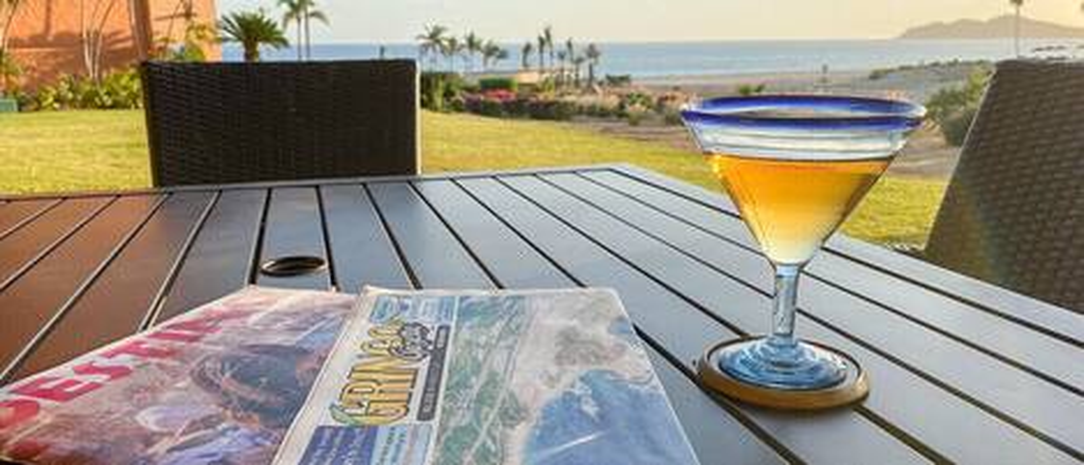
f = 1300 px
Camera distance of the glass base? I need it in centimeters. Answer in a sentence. The depth of the glass base is 76.5 cm.
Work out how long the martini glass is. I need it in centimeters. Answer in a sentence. The physical length of the martini glass comes to roughly 17.3 cm.
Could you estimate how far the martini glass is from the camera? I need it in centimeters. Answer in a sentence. From the lens, the martini glass is about 73.9 cm away.
